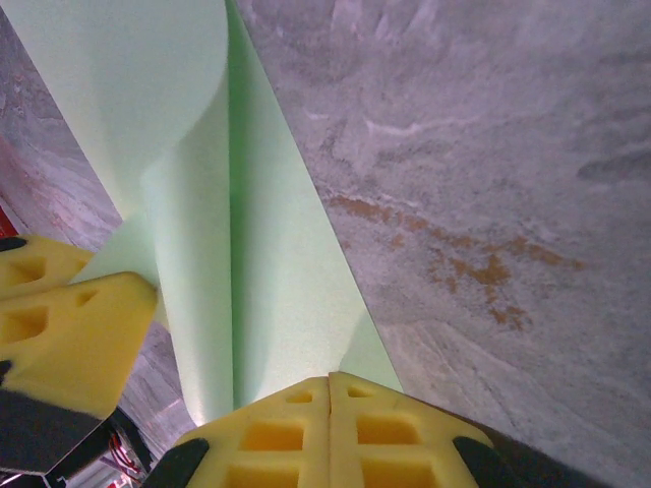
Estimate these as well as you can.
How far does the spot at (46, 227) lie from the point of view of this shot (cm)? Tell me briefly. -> About 27 cm from the camera.
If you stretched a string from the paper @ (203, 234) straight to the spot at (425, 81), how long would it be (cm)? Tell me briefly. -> Looks like 6 cm.
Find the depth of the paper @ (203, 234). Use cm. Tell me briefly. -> It's 9 cm away.
